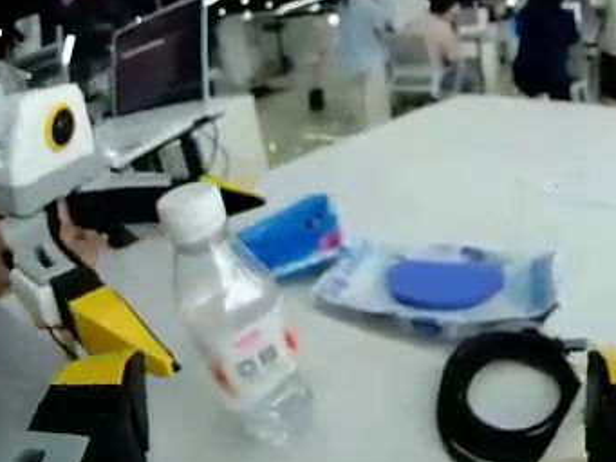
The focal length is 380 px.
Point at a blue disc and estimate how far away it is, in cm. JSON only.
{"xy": [434, 286], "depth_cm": 32.9}
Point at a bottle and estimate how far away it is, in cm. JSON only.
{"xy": [224, 295], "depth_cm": 16.4}
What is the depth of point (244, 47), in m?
4.978
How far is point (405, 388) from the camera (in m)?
0.246
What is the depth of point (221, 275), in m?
0.165
